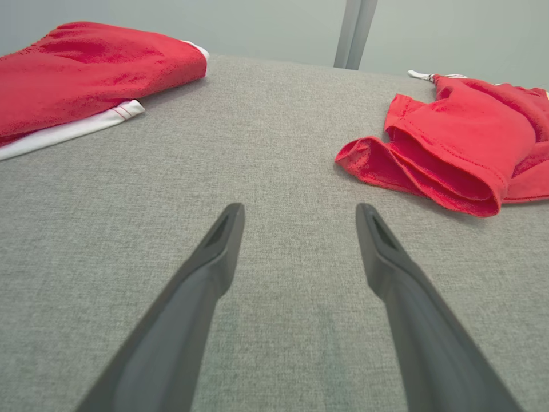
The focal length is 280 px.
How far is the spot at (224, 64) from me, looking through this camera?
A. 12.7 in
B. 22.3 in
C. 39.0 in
A
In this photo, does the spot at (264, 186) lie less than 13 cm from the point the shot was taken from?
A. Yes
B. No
B
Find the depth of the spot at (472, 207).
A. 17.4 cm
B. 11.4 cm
A
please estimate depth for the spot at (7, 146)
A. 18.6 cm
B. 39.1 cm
A
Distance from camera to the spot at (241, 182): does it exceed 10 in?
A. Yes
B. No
B
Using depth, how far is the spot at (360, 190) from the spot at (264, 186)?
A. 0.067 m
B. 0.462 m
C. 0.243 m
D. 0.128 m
A
